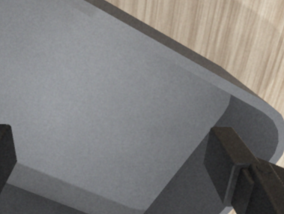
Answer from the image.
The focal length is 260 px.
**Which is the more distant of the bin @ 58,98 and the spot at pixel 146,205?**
I'd go with the spot at pixel 146,205.

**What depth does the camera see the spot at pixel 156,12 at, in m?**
Looks like 0.214 m.

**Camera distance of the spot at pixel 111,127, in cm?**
Maybe 25.5 cm.

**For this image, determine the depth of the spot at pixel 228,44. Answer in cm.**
I'd say 23.4 cm.

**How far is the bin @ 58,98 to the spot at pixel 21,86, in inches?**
Around 1.4 in, point to point.

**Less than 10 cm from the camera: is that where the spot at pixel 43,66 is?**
No

